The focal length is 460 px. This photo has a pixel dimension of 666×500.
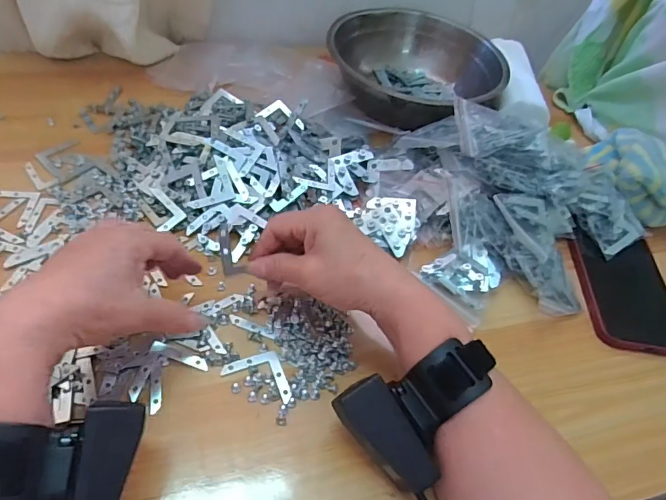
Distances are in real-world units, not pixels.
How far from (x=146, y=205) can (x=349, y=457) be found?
0.278 metres

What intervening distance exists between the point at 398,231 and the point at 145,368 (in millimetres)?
237

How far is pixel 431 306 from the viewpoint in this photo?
0.976 feet

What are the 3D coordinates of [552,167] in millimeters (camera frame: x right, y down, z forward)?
(207, -78, 441)

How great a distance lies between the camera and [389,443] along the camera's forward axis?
0.923 feet

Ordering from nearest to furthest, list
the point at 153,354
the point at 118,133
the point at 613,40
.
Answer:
the point at 153,354
the point at 118,133
the point at 613,40

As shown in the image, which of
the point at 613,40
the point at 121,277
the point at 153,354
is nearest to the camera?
the point at 121,277

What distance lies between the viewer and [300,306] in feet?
1.229

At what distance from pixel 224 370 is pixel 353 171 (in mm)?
236

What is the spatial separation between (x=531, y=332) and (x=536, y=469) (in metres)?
0.161

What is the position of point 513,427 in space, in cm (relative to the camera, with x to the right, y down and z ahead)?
(10.1, 10.0, 26.4)

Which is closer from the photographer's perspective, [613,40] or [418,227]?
[418,227]

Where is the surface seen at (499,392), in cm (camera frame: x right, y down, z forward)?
(9.9, 8.5, 28.0)

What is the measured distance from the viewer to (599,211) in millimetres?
461

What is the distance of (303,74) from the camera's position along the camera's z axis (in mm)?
593

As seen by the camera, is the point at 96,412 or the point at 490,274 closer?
the point at 96,412

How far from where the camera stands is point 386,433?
0.282m

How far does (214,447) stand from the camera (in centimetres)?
30.4

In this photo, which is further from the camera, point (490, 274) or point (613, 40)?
point (613, 40)

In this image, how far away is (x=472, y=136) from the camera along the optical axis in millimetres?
425

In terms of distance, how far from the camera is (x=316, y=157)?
489 millimetres

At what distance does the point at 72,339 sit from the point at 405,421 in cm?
19.3
